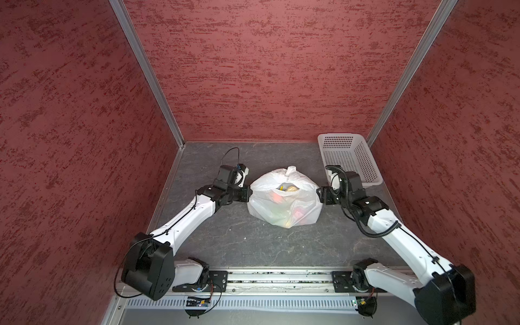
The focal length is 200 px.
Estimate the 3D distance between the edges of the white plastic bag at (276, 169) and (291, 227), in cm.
26.5
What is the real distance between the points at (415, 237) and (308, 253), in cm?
44.6
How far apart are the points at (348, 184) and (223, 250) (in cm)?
57.4
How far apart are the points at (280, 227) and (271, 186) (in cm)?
18.6
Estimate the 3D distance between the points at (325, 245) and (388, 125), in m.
0.753
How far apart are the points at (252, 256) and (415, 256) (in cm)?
57.4
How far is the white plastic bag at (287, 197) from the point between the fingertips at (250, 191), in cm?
18.9
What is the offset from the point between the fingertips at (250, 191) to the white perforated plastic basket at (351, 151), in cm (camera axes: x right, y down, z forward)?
58.2, -19.1, 32.8
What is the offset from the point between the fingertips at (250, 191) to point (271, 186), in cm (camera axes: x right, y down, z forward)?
9.0, -2.4, 1.0
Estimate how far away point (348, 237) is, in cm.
88.0
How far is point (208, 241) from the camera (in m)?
0.849
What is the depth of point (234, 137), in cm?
123.6
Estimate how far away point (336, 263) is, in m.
0.804
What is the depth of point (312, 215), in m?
0.846
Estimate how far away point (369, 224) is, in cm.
56.5
